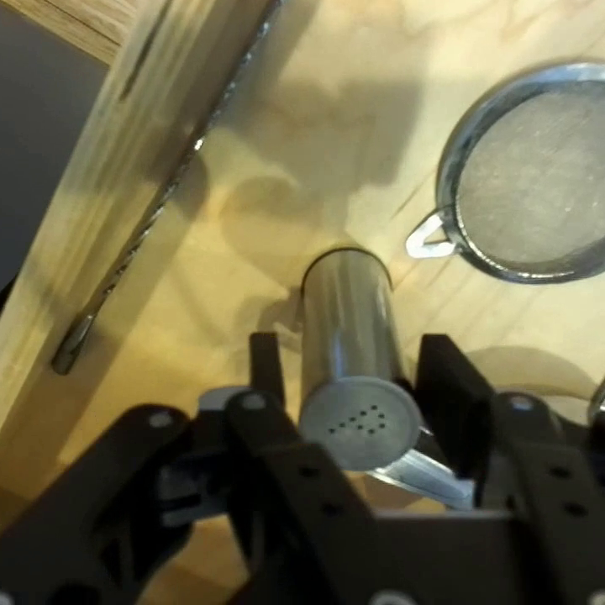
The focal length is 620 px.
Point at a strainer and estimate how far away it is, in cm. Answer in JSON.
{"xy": [571, 145], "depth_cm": 19.8}
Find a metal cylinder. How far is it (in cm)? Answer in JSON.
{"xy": [359, 406], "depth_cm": 15.9}
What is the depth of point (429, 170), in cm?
21.1
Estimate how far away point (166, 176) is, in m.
0.22
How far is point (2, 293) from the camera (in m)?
0.31
